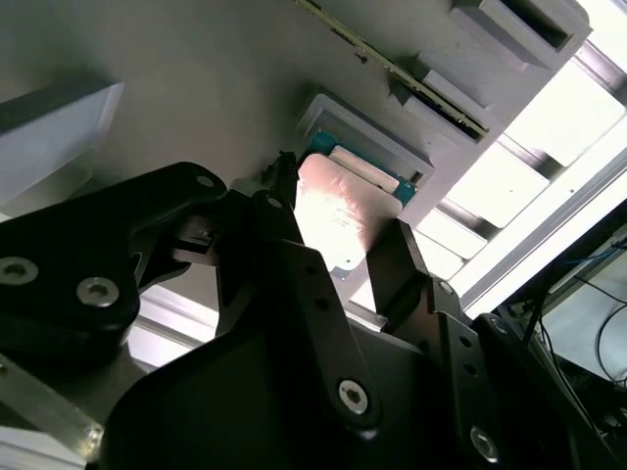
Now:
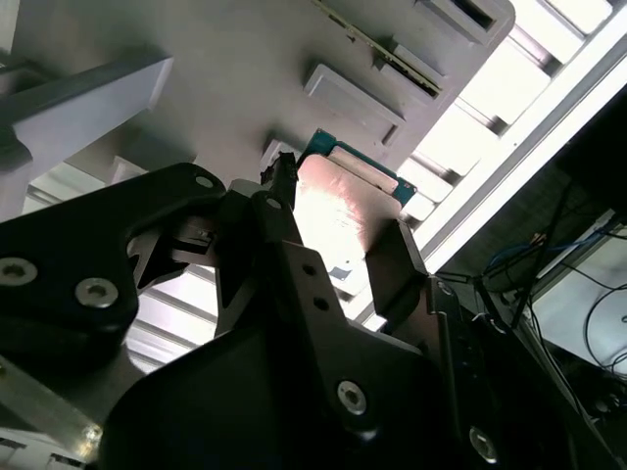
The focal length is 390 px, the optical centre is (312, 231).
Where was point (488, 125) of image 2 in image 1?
[535, 166]
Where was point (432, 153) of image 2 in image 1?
[462, 200]
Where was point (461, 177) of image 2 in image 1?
[499, 229]
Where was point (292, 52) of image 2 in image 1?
[281, 76]
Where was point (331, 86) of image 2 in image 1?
[334, 119]
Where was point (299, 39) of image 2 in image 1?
[290, 59]
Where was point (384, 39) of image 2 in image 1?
[407, 59]
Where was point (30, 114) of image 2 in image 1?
out of view
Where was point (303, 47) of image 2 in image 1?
[296, 69]
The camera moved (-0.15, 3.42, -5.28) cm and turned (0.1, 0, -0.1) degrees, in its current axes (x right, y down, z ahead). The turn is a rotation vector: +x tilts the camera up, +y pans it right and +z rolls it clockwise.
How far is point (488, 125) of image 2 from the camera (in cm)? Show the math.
Same point in image 1: (535, 166)
Lens distortion: small
Corrected for the turn = (535, 166) rotated by (-0.1, 0, 0.1) degrees = (535, 167)
Shift in x = 535 - 488 = 47 px
Pixels from centre = 535 - 312 = 223 px
Depth = (focal length * move right - pixels from centre * move ahead) / shift = (390 * (-0.15) - 223 * (-5.28)) / 47 = (-58.5 - (-1177.44)) / 47 = 1118.94 / 47 = 23.8 cm
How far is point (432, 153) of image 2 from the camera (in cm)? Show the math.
Same point in image 1: (462, 200)
Lens distortion: small
Corrected for the turn = (462, 200) rotated by (-0.1, 0, 0.1) degrees = (462, 201)
Shift in y = 201 - 153 = 48 px
Pixels from centre = 201 - 231 = -30 px
Depth = (focal length * move down - pixels from centre * move ahead) / shift = (390 * 3.42 - (-30) * (-5.28)) / 48 = (1333.8 - 158.4) / 48 = 1175.4 / 48 = 24.5 cm
